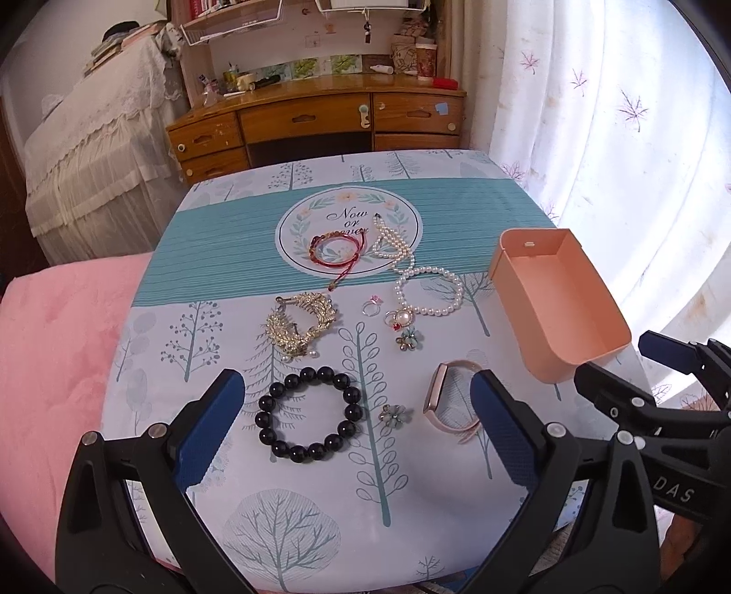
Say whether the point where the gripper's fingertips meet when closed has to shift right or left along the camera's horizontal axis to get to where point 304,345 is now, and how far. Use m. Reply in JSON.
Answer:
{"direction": "left", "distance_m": 0.050}

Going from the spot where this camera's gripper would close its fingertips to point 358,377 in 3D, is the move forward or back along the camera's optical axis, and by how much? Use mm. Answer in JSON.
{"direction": "forward", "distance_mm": 112}

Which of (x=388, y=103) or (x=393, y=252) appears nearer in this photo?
(x=393, y=252)

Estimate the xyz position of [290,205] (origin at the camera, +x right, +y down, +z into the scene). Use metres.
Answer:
(-0.107, -0.131, 0.425)

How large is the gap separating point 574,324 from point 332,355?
0.911ft

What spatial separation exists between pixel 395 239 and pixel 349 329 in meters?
0.144

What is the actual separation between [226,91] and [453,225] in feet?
4.538

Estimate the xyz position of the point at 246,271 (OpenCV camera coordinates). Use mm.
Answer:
(-142, -21, 336)

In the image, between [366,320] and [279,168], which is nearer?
[366,320]

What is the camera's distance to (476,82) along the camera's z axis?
2.324ft

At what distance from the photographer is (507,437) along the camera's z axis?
75 millimetres

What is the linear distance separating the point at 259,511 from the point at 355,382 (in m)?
0.146

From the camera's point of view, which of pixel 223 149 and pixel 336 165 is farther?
pixel 223 149

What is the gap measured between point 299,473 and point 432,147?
3.585 feet

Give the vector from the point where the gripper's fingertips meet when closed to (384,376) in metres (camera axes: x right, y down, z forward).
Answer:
(0.024, 0.044, 0.112)

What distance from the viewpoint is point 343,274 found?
12.52 inches

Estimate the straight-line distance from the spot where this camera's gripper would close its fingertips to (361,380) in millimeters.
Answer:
120

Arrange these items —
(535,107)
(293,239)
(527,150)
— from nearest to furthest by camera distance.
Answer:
1. (293,239)
2. (535,107)
3. (527,150)

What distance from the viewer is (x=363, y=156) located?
527 millimetres

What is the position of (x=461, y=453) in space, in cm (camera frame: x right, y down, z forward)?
(8.5, 13.6, 19.1)

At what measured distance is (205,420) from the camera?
0.073 m

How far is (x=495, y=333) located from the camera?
10.27 inches

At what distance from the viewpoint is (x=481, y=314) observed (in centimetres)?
27.7

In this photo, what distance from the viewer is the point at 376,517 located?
6.38 inches

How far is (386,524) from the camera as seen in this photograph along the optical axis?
0.158 metres

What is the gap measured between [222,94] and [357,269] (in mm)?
1353

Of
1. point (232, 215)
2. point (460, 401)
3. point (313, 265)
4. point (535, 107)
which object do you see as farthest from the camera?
point (535, 107)
